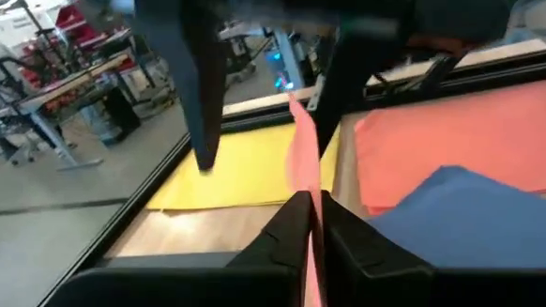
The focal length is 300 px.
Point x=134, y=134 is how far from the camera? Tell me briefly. I'd estimate 12.1 feet.
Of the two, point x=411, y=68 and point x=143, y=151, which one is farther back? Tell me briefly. Point x=143, y=151 is further.
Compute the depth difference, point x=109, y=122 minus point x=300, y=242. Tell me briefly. Close to 11.5 feet.
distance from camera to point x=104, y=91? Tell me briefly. The camera is 11.9 feet from point x=104, y=91.
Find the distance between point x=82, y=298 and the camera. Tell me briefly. Estimated at 0.1 feet.
